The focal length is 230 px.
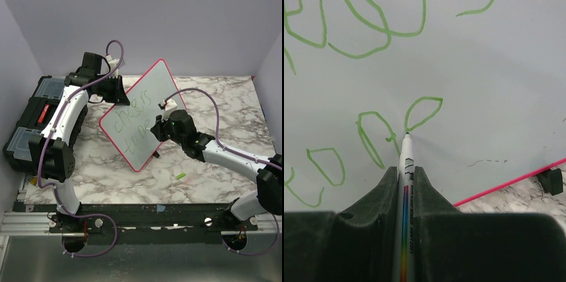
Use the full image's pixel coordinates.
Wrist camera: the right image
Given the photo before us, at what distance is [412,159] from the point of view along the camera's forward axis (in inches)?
6.18

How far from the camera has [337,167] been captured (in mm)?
197

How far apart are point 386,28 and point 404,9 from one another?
1.6cm

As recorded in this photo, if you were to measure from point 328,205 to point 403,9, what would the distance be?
18.3 centimetres

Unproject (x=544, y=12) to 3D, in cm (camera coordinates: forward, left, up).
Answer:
(16.0, -8.2, 8.9)

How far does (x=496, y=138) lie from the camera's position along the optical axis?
21.9 centimetres

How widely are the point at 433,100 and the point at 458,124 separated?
0.034 metres

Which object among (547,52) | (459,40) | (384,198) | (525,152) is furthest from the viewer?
(525,152)

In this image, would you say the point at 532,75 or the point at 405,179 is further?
the point at 532,75

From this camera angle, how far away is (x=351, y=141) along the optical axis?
0.608ft

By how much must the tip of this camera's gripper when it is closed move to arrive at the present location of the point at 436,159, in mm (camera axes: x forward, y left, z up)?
(69, -21, 3)

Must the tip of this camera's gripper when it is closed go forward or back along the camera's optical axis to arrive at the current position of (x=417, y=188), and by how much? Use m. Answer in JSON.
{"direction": "back", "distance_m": 0.040}

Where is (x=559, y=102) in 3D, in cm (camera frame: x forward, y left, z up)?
(21.1, -12.2, 3.5)

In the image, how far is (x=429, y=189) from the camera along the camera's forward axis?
108 mm

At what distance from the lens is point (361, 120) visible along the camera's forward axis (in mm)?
177

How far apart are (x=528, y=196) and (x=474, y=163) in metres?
0.096

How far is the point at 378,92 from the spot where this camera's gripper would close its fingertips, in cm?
6.3

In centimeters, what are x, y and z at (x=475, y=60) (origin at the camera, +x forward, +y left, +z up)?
(17.0, -3.7, 5.9)

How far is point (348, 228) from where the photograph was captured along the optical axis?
0.042m

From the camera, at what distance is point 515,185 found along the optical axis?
0.924 feet

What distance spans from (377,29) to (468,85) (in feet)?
0.256

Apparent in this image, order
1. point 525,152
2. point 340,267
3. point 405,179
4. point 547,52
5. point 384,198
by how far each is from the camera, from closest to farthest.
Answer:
point 340,267 → point 384,198 → point 405,179 → point 547,52 → point 525,152

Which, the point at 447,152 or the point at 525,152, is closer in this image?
the point at 447,152

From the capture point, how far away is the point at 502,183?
26.3 cm

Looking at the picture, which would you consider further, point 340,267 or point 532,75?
point 532,75

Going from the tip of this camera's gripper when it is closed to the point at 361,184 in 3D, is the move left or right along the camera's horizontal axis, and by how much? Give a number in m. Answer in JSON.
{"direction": "left", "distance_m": 0.049}
